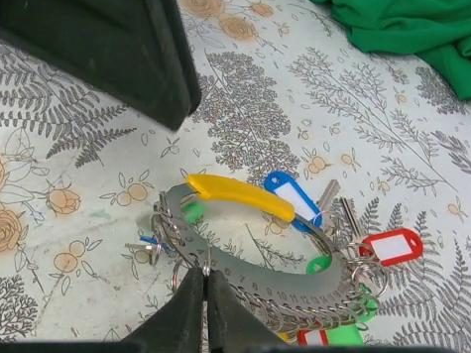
### If fog creeps into the image from the bottom edge, which of the red tag at (399, 246) or the blue-tagged key at (280, 182) is swallowed first?
the red tag

### If a pointer moved straight across the picture from left to right, would it pass the red tag at (399, 246) before the blue-tagged key at (280, 182)?
no

### With y measured upward from the image's bottom edge, which of the red tag at (399, 246) or the blue-tagged key at (280, 182) comes first when sorting by y descending?
the blue-tagged key

### If the robot kept only the right half of the image, would the red tag at (399, 246) still be visible?
yes

